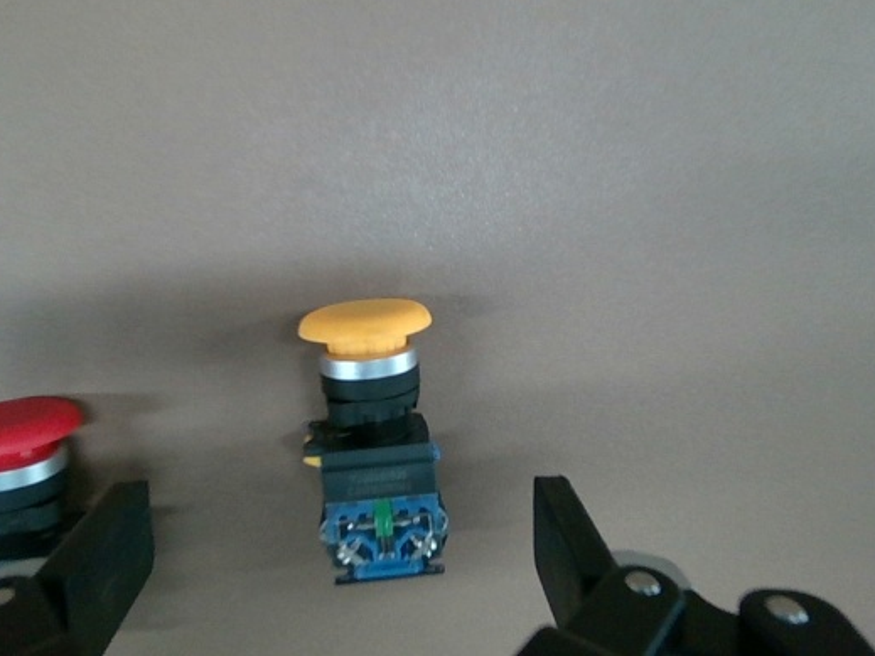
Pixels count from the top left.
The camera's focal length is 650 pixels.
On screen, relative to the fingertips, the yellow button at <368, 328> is higher.
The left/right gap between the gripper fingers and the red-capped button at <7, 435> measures 0.099 meters to the left.
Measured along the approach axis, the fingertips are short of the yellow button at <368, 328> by 0.034 meters.
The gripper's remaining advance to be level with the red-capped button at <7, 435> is 0.026 meters.
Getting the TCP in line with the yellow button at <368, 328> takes 0.006 meters to the right and 0.034 meters up.
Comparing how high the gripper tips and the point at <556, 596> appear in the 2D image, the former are higher.
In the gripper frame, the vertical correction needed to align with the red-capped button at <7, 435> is 0.004 meters up.
